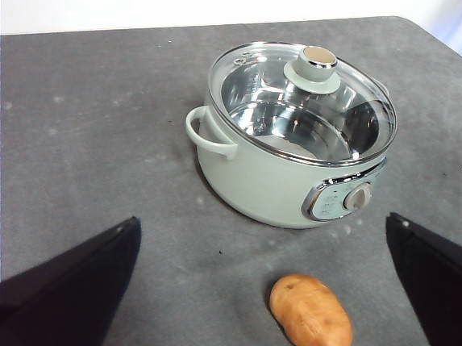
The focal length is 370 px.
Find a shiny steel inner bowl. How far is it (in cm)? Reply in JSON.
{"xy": [298, 123], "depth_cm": 56.2}
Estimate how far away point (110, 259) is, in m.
0.108
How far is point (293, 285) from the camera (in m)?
0.374
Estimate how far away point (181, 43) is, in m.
0.736
